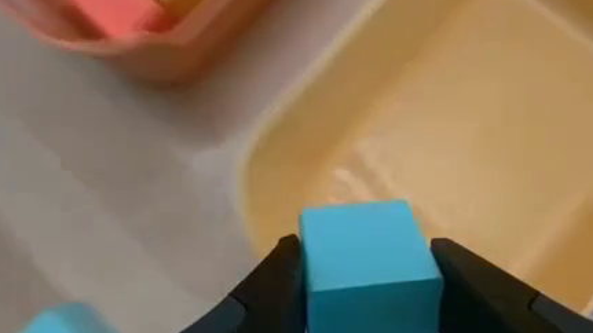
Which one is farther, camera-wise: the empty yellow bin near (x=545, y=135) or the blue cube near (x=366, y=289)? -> the empty yellow bin
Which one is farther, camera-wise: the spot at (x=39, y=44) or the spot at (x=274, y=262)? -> the spot at (x=39, y=44)
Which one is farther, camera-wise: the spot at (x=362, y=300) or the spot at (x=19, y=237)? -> the spot at (x=19, y=237)
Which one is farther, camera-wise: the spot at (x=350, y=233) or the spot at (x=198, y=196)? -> the spot at (x=198, y=196)
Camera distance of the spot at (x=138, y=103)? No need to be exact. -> 25 centimetres
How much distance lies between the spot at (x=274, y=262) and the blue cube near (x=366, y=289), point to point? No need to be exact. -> 2 centimetres
